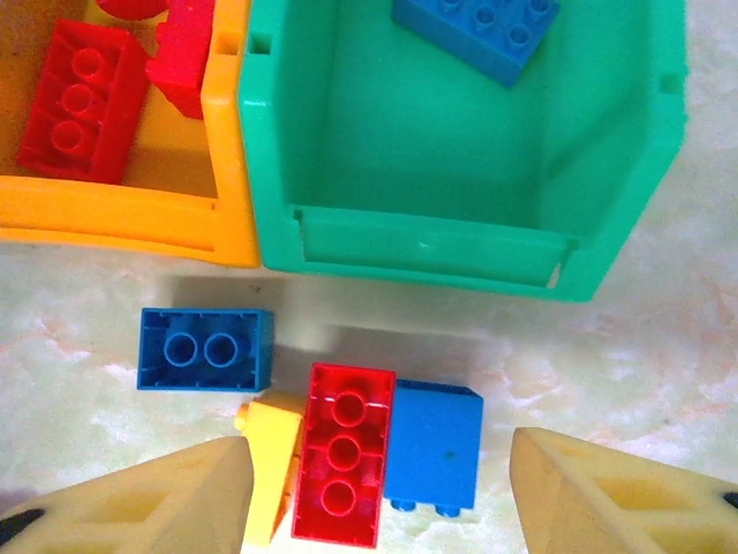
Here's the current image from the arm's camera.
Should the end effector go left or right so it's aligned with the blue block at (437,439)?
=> right
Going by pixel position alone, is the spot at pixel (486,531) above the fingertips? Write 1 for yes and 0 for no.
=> 0
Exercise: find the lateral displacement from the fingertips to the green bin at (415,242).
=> right: 0.5 in
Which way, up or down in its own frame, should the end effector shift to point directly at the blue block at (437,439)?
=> down
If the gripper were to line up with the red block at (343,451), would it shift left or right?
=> left
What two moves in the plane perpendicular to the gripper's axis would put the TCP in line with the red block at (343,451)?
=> left: 0.5 in; down: 2.3 in
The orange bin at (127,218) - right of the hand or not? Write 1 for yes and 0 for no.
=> 0
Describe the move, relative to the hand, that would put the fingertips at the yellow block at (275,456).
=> left: 1.4 in; down: 2.0 in; forward: 1.9 in
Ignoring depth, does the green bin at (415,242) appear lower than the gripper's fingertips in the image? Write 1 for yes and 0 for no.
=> 0
